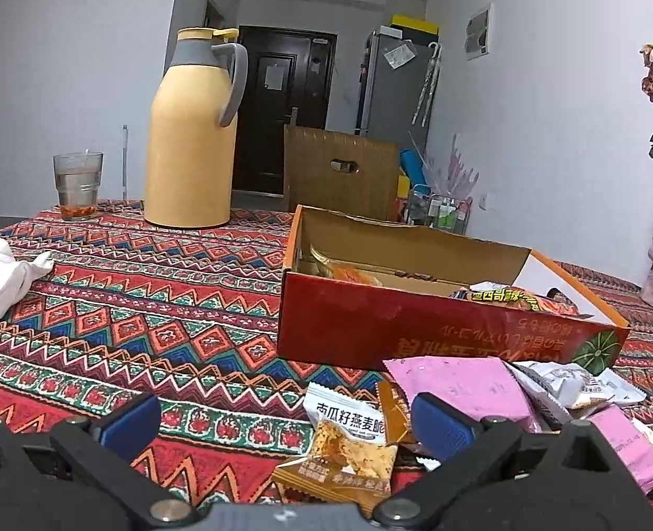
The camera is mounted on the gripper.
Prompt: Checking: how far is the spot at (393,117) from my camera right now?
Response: 2918 millimeters or so.

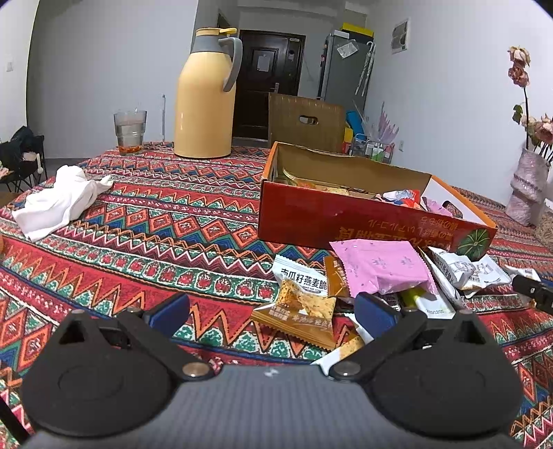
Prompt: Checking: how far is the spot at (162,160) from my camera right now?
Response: 508 millimeters or so.

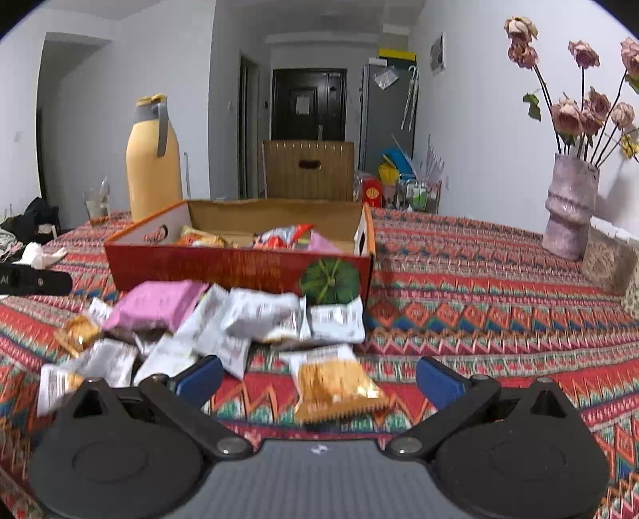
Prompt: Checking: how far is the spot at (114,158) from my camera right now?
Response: 2468 millimeters or so.

